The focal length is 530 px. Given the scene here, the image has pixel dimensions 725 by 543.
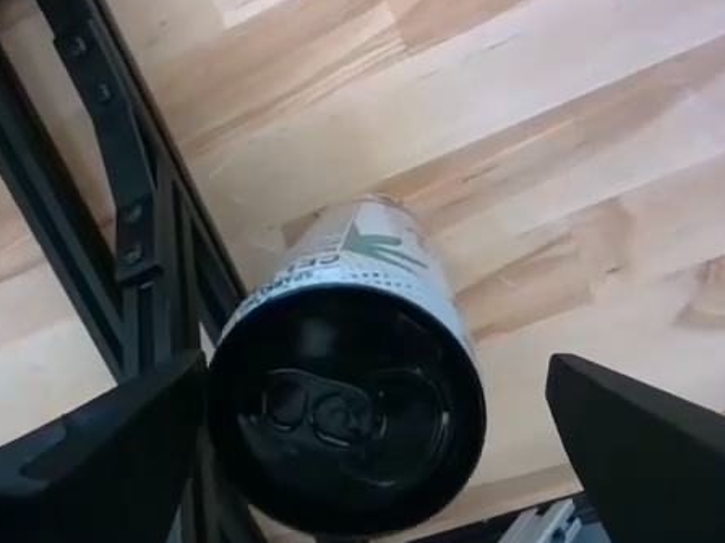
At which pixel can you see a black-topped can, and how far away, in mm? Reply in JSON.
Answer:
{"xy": [351, 397], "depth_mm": 100}

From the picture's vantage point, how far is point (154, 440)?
7.7cm

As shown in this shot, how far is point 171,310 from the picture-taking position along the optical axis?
0.18m

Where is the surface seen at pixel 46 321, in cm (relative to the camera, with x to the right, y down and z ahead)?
(-17.1, 2.7, 27.1)

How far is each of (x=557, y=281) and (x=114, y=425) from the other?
222 mm

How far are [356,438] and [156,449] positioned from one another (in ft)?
0.13

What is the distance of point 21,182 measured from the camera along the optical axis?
0.23 metres

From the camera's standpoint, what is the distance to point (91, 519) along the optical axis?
6.1cm

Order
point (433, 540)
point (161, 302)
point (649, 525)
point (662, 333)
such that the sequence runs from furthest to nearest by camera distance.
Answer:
point (433, 540) > point (662, 333) > point (161, 302) > point (649, 525)

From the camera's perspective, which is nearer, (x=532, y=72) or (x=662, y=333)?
(x=532, y=72)

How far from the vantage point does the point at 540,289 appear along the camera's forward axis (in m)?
0.25

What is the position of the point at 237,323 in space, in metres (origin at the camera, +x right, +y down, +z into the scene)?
(-0.024, 0.010, 0.098)

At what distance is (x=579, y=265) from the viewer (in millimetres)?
250

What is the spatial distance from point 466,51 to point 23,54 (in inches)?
8.00

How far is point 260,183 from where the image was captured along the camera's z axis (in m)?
0.25

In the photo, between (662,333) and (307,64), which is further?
(662,333)

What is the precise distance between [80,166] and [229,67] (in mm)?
89

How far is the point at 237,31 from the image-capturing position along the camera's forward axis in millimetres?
230
